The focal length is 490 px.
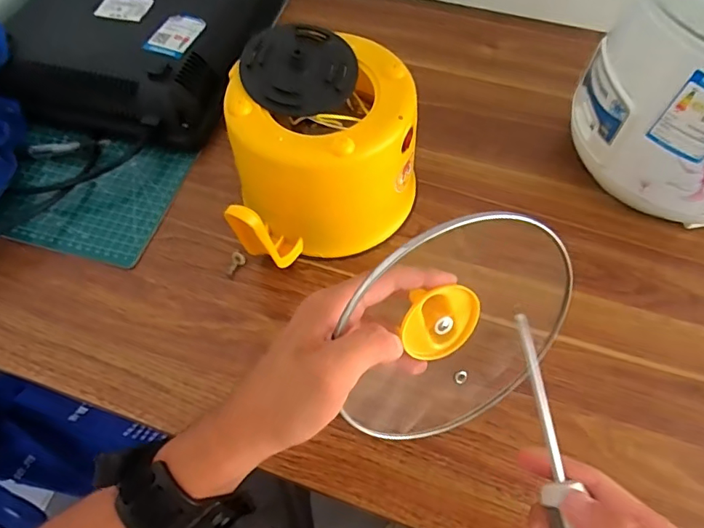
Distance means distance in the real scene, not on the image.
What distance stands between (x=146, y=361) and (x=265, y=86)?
24.5 centimetres

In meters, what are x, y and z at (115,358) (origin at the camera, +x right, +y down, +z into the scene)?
(-0.198, 0.079, 0.411)

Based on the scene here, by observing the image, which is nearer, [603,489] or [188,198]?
[603,489]

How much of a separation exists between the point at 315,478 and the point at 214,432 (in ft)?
0.431

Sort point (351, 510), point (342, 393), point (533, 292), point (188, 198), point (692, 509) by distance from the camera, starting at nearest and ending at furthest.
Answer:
point (342, 393)
point (692, 509)
point (533, 292)
point (188, 198)
point (351, 510)

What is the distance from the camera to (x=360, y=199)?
40.6 centimetres

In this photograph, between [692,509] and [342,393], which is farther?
[692,509]

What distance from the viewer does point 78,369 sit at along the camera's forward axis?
1.348 feet

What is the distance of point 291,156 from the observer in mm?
371

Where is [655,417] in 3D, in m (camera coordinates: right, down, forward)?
(0.233, 0.118, 0.378)

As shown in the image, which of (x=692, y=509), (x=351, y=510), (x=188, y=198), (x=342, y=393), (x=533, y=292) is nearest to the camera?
(x=342, y=393)

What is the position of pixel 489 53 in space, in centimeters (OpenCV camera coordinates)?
(16.6, -25.5, 59.6)

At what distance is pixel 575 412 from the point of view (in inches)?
15.01

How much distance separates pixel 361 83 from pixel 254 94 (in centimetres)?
8.8

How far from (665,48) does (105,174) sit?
50.5 cm

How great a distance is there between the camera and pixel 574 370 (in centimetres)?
39.7

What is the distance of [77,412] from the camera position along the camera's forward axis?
2.696 ft

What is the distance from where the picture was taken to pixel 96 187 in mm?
500

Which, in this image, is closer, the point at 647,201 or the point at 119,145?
the point at 647,201

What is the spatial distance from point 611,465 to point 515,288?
0.154 meters

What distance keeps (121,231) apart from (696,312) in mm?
525

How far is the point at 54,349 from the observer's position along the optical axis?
0.417 metres

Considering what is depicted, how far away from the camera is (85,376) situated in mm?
408
